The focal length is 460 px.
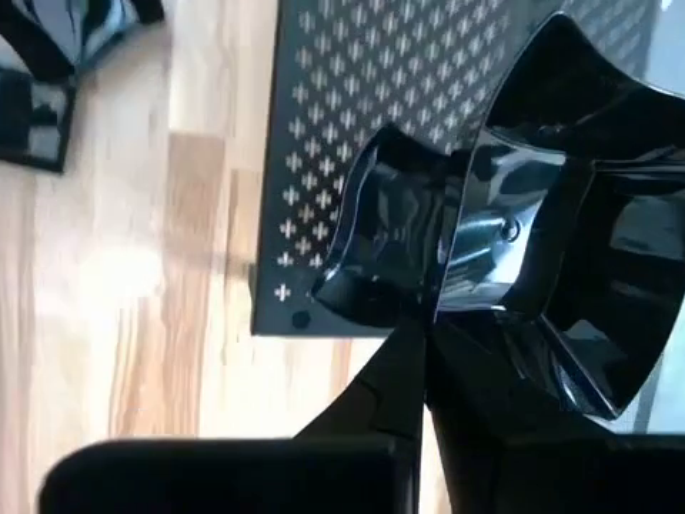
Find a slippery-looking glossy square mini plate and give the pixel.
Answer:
(591, 214)

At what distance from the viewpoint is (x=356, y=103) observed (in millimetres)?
224

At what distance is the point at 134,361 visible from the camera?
35.8 centimetres

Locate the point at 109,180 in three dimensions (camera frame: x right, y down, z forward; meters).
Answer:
(-0.159, -0.052, 0.332)

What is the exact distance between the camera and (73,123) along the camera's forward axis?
0.320m

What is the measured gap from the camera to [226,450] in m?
0.035

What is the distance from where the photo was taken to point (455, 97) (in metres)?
0.234

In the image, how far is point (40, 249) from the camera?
33.0cm

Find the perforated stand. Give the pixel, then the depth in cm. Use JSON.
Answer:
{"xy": [391, 86], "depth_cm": 22.6}

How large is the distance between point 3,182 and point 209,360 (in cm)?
18.1

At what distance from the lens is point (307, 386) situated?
0.396m

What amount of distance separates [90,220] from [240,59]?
0.503 ft

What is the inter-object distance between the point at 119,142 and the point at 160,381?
0.178 m

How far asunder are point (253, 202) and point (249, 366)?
0.132m

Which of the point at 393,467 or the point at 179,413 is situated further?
the point at 179,413

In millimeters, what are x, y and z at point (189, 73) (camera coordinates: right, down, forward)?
(-105, -127, 331)

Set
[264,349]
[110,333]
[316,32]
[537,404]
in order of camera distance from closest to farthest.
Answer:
[537,404] < [316,32] < [110,333] < [264,349]

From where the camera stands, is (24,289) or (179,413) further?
(179,413)

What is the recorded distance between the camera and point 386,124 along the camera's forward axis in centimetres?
22.9
